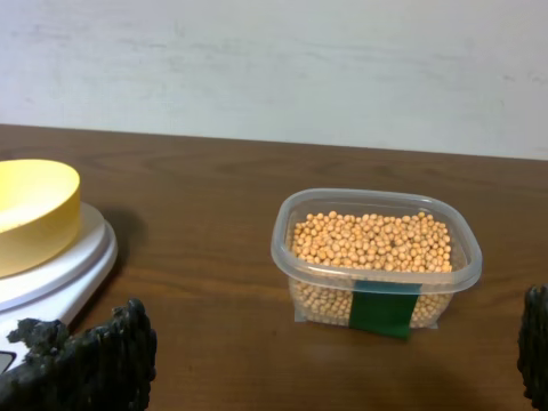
**Please determine whether the pale-yellow bowl at (23, 192) is within 20 inches of the gripper's fingertips in straight-line distance.
A) No
B) Yes**
B)

**In terms of horizontal position, does the gripper sit left of the scale at (46, 292)?
A) No
B) Yes**
A)

**Vertically in the image, from the pale-yellow bowl at (23, 192) to the scale at (46, 292): up or down?
A) down
B) up**
A)

